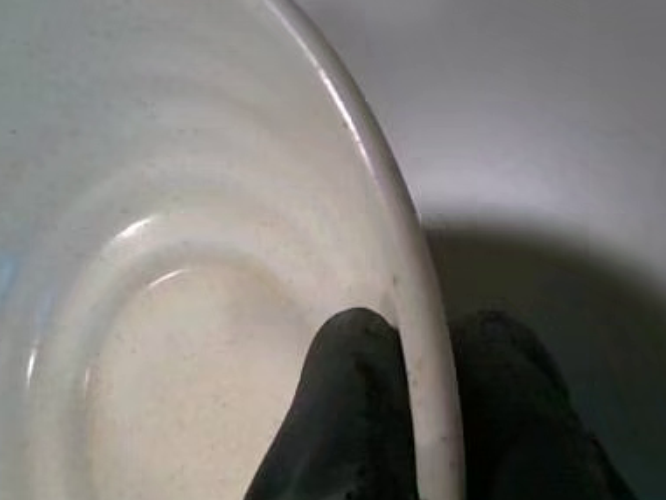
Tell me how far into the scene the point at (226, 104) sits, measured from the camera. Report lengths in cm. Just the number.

12

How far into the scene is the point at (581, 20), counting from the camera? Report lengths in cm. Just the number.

14

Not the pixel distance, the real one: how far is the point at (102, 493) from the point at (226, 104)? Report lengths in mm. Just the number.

88

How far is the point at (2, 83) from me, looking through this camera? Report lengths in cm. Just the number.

14

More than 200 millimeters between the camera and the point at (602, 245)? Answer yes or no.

no

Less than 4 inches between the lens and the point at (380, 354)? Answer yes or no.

yes

